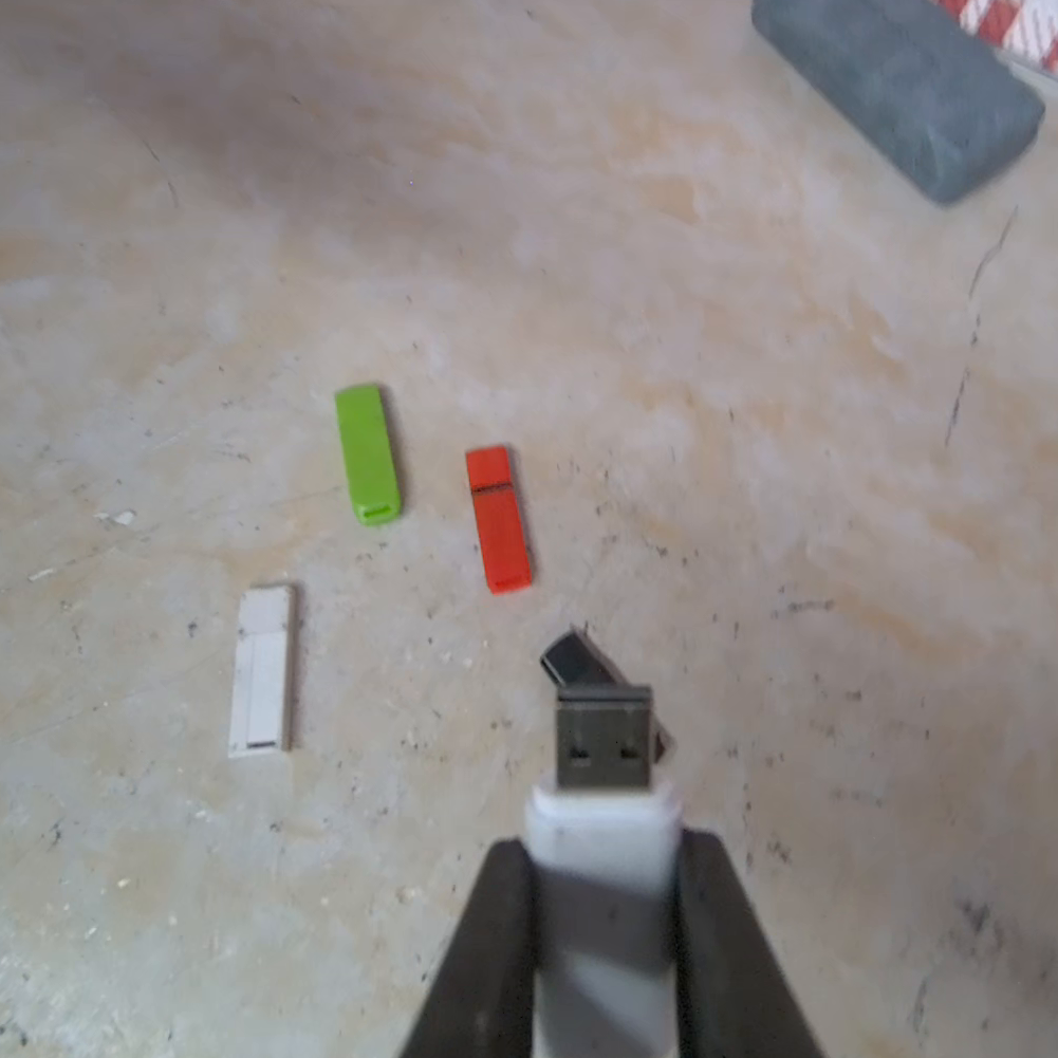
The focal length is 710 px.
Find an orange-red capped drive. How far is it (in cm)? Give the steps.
Pixel: (495, 519)
Opposite edges: (486, 447), (512, 591)
Apparent size = √((512 - 486)² + (591 - 447)²) = 146 px
Actual size ≈ 5.8 cm
Depth = focal length · actual size / apparent size = 710 · 5.8 / 146 = 28.2 cm
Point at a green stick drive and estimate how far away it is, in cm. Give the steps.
Pixel: (369, 453)
Opposite edges: (355, 386), (381, 525)
Apparent size = √((381 - 355)² + (525 - 386)²) = 141 px
Actual size ≈ 5.9 cm
Depth = focal length · actual size / apparent size = 710 · 5.9 / 141 = 29.7 cm
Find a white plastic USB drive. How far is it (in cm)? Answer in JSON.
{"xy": [604, 966], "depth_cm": 9.2}
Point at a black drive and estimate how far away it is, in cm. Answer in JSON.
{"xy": [569, 653], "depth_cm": 26.3}
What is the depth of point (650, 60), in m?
0.40
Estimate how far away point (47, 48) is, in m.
0.37
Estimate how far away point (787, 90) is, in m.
0.40
